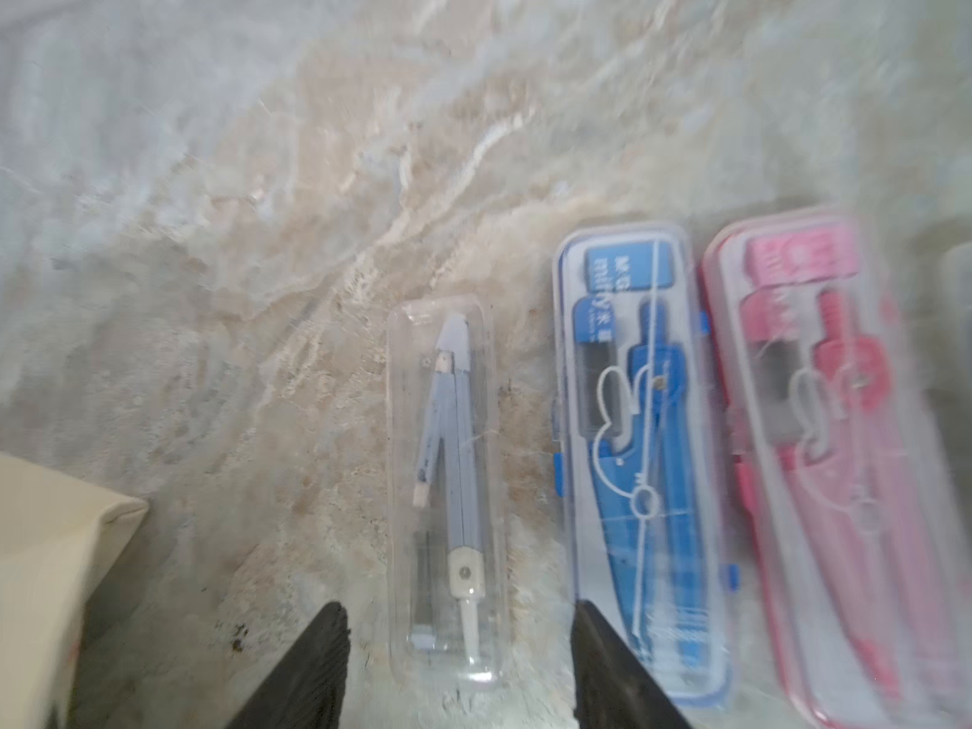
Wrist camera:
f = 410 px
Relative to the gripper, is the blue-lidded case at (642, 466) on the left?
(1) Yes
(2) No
2
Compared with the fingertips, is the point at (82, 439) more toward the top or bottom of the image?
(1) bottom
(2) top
2
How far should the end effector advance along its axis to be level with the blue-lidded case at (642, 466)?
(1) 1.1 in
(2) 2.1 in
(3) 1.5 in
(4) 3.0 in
2
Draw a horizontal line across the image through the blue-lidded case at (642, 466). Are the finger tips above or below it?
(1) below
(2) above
1
